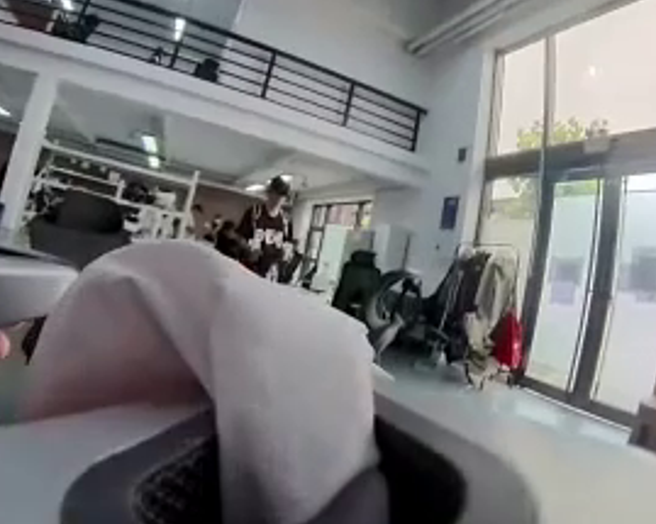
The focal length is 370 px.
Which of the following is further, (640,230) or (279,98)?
(279,98)

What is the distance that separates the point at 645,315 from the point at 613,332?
33.9 centimetres

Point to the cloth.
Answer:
[230,381]

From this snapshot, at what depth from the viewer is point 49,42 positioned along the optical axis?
3087mm

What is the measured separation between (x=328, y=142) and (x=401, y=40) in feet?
7.25

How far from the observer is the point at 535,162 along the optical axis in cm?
378.7

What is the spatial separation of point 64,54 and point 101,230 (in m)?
3.35

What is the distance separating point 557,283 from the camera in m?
3.54

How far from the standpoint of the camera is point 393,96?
5046mm

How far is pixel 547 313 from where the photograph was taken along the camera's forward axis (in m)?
3.60

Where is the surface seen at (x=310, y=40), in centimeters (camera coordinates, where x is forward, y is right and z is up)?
(453.7, -23.2, 309.8)

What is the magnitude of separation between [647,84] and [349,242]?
4633mm

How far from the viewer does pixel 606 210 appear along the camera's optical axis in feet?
10.14

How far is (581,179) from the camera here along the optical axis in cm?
331.5

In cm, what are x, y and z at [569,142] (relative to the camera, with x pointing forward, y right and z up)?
(338.8, 260.8, 119.4)

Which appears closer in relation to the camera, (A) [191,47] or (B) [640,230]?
(B) [640,230]

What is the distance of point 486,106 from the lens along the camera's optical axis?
4346 millimetres
